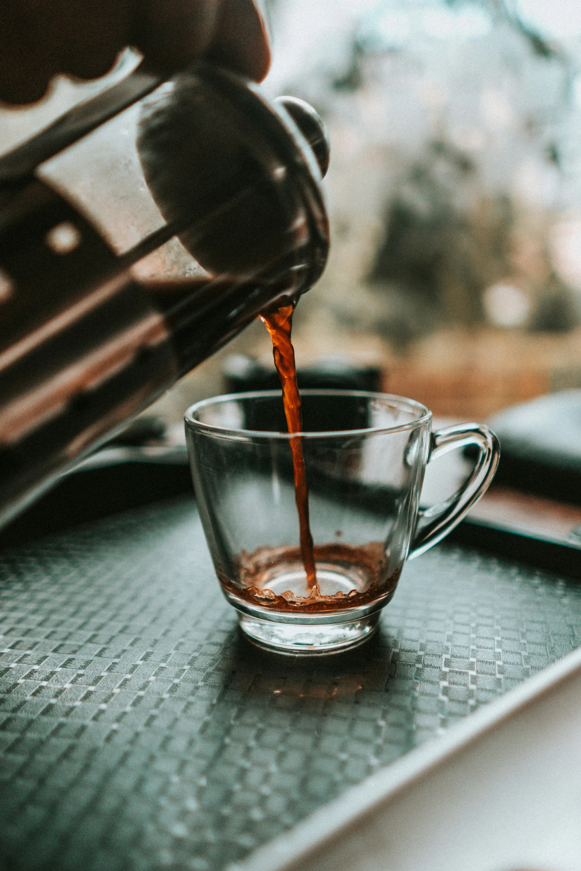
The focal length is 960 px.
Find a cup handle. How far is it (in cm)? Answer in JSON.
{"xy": [467, 491], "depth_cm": 32.3}
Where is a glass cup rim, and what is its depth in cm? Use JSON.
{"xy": [304, 434], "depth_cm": 28.8}
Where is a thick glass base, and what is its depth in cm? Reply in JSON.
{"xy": [307, 635], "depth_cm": 29.7}
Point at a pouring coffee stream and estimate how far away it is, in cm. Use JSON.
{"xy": [294, 425], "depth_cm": 31.7}
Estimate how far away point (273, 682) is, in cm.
28.4
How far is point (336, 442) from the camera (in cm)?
28.9
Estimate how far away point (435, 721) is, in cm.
26.5
